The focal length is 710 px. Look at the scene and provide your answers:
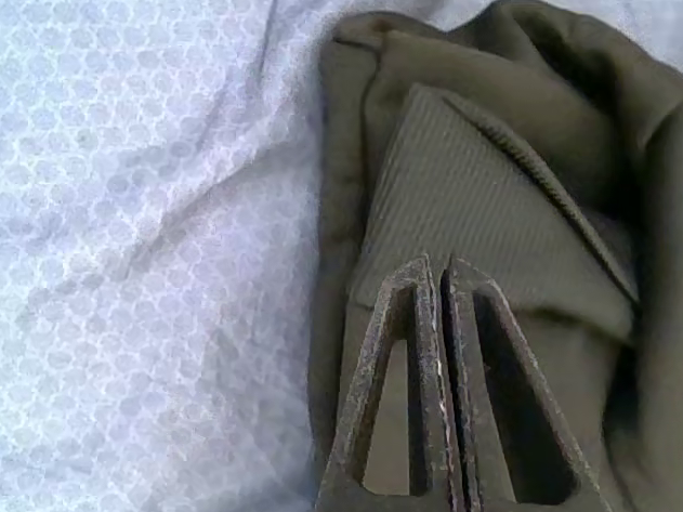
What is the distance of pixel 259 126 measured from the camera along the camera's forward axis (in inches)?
9.47

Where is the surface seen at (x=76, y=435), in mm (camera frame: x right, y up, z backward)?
(-86, -59, -229)

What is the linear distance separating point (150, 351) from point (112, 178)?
57 mm

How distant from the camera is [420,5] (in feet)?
0.847

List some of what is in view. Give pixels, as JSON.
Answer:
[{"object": "ribbed band", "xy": [461, 221]}]

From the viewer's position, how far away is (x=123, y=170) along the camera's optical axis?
227 millimetres

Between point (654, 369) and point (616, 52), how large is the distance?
0.374 feet

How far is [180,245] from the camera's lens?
23.5 cm

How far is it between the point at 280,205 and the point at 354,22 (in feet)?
0.216

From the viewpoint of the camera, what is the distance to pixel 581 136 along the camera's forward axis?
0.250m

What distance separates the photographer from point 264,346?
9.87 inches

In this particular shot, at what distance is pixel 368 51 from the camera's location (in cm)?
23.2

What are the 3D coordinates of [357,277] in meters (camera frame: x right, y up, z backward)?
(0.005, -0.007, -0.210)

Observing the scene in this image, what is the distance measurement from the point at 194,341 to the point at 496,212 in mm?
109

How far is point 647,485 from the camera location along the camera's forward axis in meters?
0.249
